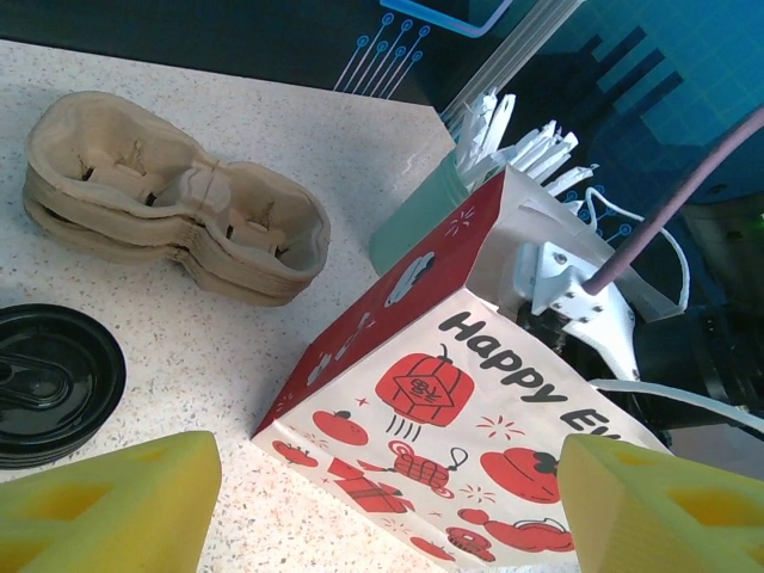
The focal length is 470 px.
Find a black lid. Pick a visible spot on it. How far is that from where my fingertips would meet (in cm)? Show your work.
Where the fingertips would meet: pixel (388, 456), depth ≈ 9.3 cm
Black lid: pixel (62, 363), depth ≈ 28.9 cm
Forward = object depth - fingertip depth = 28.9 - 9.3 = 19.6 cm
Right of the fingertips ≈ -20.2 cm
Down from the fingertips ≈ 1.4 cm
Total distance = √(forward² + right² + down²) = √(19.6² + (-20.2)² + 1.4²) = 28.2 cm
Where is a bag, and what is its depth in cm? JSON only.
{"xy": [425, 411], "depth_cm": 24.8}
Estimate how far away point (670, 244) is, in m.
0.659
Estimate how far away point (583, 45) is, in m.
0.703
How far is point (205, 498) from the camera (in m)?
0.088
